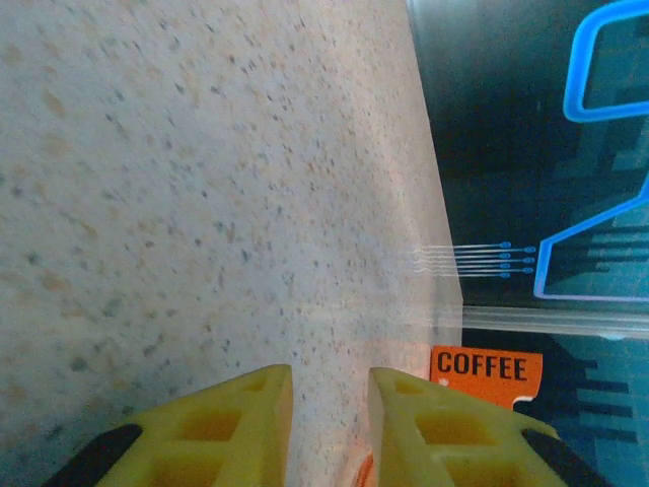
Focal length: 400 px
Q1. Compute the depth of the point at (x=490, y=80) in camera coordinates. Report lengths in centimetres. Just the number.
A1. 41.4

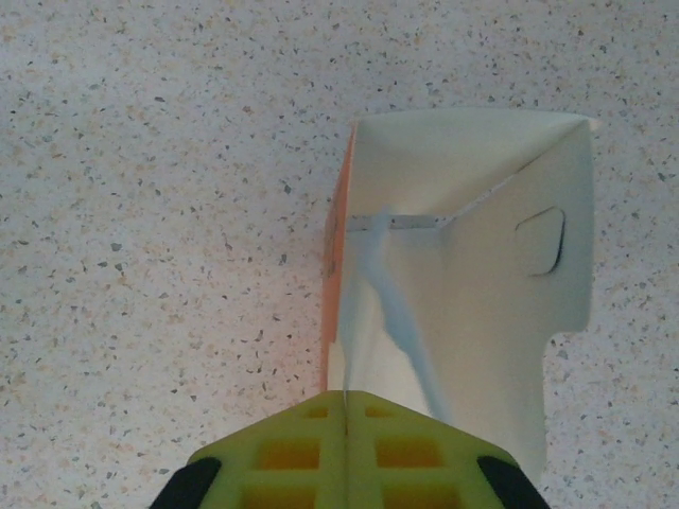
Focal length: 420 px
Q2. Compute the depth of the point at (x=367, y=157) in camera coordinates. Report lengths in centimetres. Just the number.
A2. 10.9

